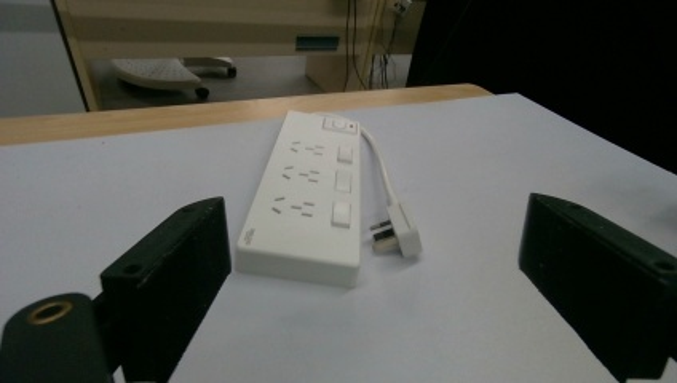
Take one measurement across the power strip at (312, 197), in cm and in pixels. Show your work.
Actual span: about 8.4 cm
Opposite edges: (257, 189), (360, 205)
Span in the image = sqrt((360 - 257)^2 + (205 - 189)^2) = 104 px
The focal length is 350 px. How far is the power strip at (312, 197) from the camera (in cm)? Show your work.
Distance from the camera = focal length * actual span / span in the image = 350 * 8.4 / 104 = 28.3 cm
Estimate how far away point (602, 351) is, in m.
0.073
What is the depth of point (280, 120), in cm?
42.6
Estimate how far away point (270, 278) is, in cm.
24.5
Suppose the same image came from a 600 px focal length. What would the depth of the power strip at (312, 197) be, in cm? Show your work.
Distance from the camera = focal length * actual span / span in the image = 600 * 8.4 / 104 = 48.5 cm
